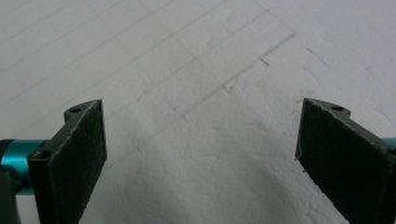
Query: What is the true 3D distance from point (256, 95) to point (142, 5)? Give it in centimeters.
Result: 8.2
Query: What is the true 3D distance from the bare mat at pixel (189, 48) to point (26, 31)? Give it in centimeters.
Result: 9.4
Query: What is the true 3D distance from point (48, 75) to point (219, 203)? Give it in centimeters.
Result: 10.3
Query: What is the true 3D distance from point (286, 198) to point (378, 89)? Give it in centimeters.
Result: 6.5
